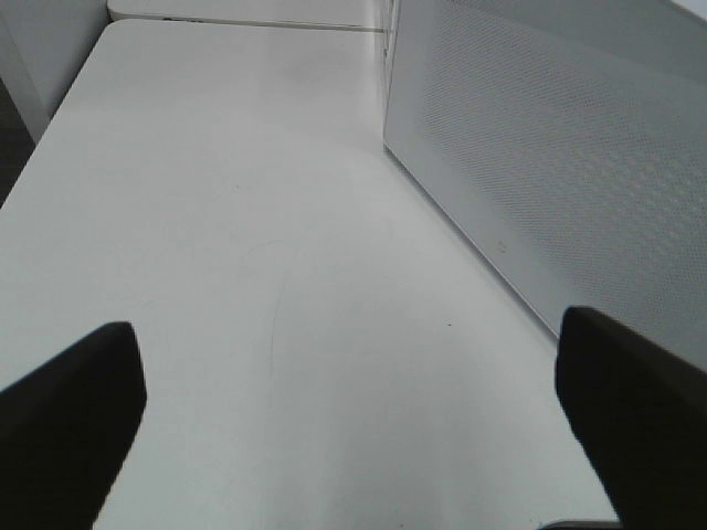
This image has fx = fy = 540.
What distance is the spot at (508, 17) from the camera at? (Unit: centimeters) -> 34.0
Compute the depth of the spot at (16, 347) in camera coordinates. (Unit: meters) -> 0.392
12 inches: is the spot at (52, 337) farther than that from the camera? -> yep
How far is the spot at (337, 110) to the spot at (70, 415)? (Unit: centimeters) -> 53.0
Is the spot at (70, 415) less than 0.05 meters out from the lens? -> nope
